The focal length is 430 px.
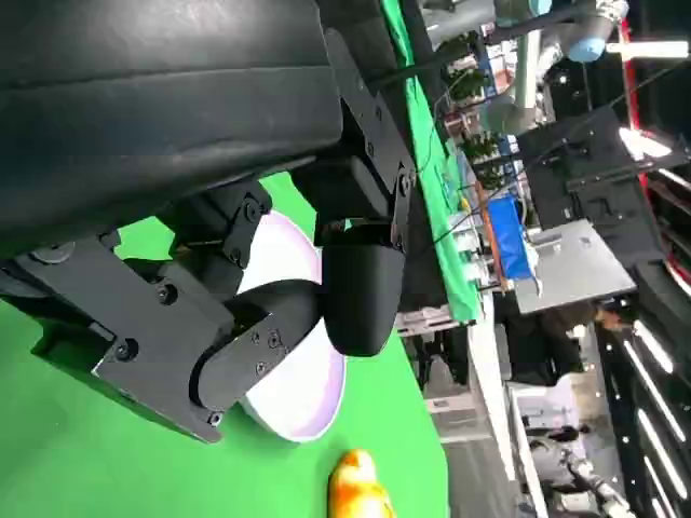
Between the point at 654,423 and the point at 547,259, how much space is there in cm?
423.4

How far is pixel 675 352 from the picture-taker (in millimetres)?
4374

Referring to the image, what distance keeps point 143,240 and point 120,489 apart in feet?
0.459

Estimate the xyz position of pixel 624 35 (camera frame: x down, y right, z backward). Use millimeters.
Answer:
(-2631, 3169, -4875)

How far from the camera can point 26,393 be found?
183 millimetres

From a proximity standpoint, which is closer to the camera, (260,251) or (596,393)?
(260,251)

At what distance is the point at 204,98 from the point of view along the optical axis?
0.215 ft

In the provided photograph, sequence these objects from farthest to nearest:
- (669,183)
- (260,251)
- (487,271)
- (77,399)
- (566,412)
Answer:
(669,183)
(566,412)
(487,271)
(260,251)
(77,399)

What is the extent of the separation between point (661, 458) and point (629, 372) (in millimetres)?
905

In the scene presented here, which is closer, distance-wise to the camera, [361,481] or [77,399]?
[77,399]

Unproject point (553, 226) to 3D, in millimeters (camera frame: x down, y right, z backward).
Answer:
(-194, 1129, -2370)

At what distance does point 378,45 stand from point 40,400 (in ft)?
3.120

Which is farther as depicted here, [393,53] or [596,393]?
[596,393]

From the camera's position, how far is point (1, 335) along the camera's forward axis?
17.9 cm

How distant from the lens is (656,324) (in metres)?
4.611

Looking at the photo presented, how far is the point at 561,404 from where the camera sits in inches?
159.78

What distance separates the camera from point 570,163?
7.681ft

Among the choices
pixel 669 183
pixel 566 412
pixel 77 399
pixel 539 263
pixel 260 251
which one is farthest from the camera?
pixel 669 183

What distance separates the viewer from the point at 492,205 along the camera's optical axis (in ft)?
3.846

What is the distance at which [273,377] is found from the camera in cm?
34.8

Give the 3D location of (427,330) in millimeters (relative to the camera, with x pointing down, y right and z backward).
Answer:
(193, 207, -1168)

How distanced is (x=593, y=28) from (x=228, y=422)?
189.0 centimetres

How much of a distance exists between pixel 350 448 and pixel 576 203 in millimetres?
2273
